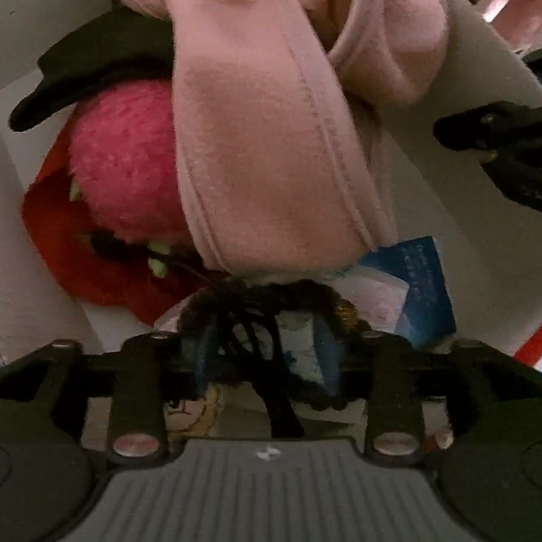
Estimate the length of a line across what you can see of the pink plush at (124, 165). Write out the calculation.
Real span ~ 6.1 cm
Opposite edges: (115, 85), (134, 244)
Span in the image = sqrt((134 - 115)**2 + (244 - 85)**2) = 160 px
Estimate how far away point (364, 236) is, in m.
0.118
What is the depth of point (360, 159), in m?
0.114
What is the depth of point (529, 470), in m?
0.047
